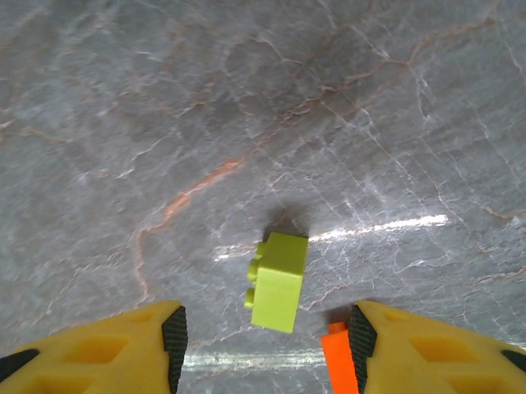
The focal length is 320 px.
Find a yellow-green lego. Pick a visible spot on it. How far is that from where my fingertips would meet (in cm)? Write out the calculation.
Where the fingertips would meet: at (267, 315), depth ≈ 9.3 cm
Yellow-green lego: at (276, 268), depth ≈ 13.2 cm
Ahead = object depth - fingertip depth = 13.2 - 9.3 = 3.9 cm
Right of the fingertips ≈ 0.4 cm
Down from the fingertips ≈ -0.5 cm
Distance = √(ahead² + right² + down²) = √(3.9² + 0.4² + (-0.5)²) = 4.0 cm
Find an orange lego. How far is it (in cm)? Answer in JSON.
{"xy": [334, 342], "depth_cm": 15.9}
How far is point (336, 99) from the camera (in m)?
0.13
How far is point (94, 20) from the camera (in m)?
0.14
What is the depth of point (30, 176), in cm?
17.8
